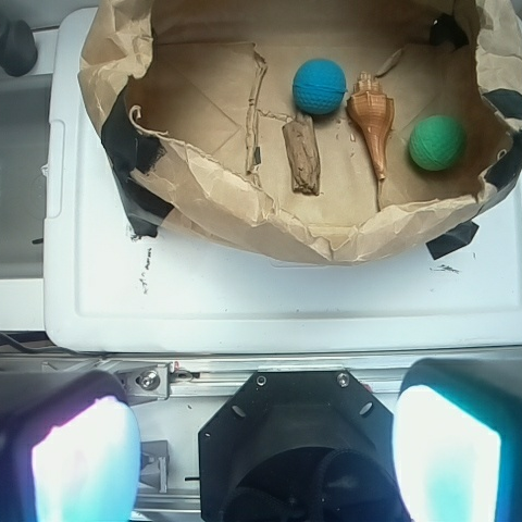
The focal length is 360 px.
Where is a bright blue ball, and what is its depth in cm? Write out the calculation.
Pixel: (319, 85)
Endpoints: (319, 59), (319, 115)
Size in pixels = 115 - 59 = 56 px
Real size: about 4.1 cm
Depth = focal length * real size / size in pixels = 360 * 4.1 / 56 = 26.4 cm
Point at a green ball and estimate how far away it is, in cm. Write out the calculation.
Pixel: (437, 143)
Endpoints: (436, 115), (436, 171)
Size in pixels = 171 - 115 = 56 px
Real size: about 4.1 cm
Depth = focal length * real size / size in pixels = 360 * 4.1 / 56 = 26.4 cm
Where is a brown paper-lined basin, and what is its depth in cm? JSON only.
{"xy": [238, 212], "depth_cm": 16.9}
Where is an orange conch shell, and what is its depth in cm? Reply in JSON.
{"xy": [371, 120], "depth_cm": 27.0}
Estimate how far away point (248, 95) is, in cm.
29.5
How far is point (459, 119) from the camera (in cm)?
27.8
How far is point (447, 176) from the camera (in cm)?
27.6
